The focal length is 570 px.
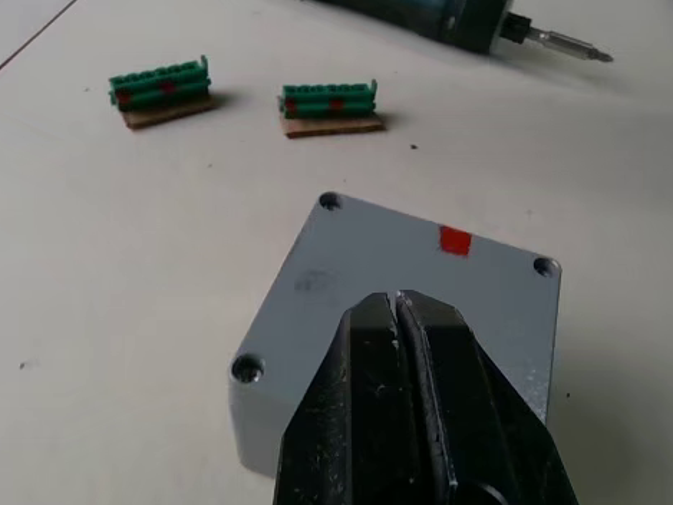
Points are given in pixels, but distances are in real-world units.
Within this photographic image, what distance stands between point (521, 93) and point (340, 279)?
218mm

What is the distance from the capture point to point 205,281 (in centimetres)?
22.0

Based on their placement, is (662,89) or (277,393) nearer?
(277,393)

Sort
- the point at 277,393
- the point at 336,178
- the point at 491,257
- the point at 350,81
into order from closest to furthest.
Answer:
the point at 277,393 < the point at 491,257 < the point at 336,178 < the point at 350,81

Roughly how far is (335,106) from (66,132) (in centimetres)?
12.8

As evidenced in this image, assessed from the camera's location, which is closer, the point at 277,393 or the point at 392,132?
the point at 277,393

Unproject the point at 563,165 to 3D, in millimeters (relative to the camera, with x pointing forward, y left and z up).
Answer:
(286, -115, 44)

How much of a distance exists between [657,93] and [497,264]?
24.6 centimetres

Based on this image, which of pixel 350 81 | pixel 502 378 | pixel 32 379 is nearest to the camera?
pixel 502 378

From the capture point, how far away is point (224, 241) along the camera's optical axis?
0.234 m

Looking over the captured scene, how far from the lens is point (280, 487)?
60mm

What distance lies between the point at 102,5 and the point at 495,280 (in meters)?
0.305

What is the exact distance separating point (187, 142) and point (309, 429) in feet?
0.742

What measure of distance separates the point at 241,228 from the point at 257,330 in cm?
10.4

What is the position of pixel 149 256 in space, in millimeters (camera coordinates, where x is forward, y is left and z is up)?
(225, 74, -2)

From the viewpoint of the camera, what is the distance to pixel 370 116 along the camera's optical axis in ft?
0.943

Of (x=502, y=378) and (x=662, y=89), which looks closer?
(x=502, y=378)

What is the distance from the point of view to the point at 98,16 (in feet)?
1.095

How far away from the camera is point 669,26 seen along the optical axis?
1.299 ft

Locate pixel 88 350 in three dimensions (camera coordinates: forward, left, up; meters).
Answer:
(0.196, 0.087, -0.034)

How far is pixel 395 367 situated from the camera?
0.070 meters

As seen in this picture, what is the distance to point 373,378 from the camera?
6.8 centimetres

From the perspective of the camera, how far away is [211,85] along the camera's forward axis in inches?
11.76
